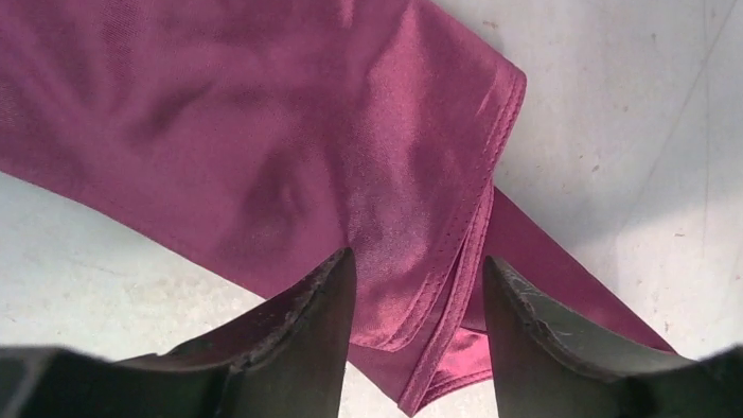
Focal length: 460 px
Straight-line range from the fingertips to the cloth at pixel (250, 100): 88mm.
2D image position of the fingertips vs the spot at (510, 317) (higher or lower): Higher.
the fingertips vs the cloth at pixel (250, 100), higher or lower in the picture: Lower.
